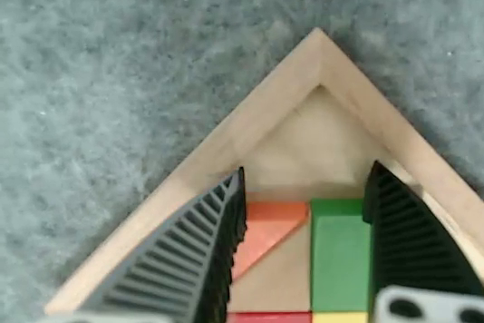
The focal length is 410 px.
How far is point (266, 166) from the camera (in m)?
0.121
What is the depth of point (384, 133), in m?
0.113
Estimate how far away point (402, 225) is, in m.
0.097
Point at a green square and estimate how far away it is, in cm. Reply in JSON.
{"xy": [341, 235], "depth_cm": 11.6}
